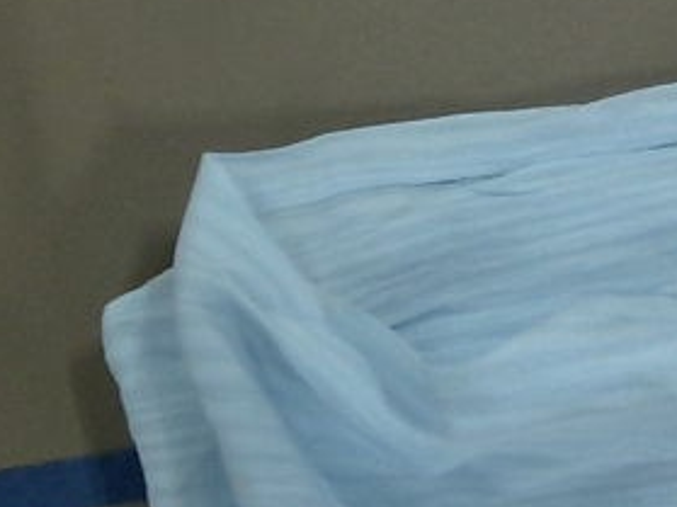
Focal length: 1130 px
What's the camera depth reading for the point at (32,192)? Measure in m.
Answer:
0.214 m
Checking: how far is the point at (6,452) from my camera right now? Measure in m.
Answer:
0.210 m
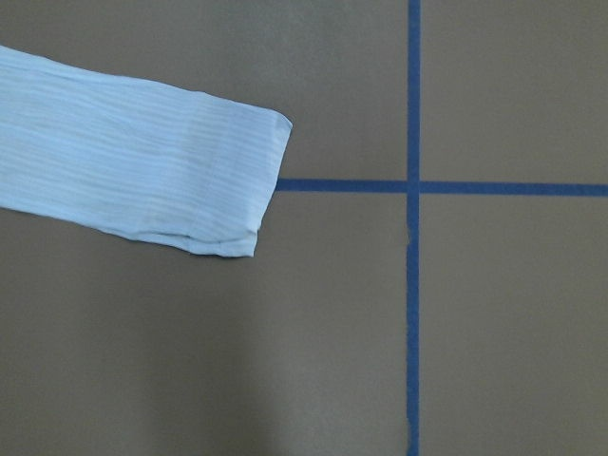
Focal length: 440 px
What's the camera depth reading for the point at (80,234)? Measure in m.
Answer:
0.339 m
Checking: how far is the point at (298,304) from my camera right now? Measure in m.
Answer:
0.343 m
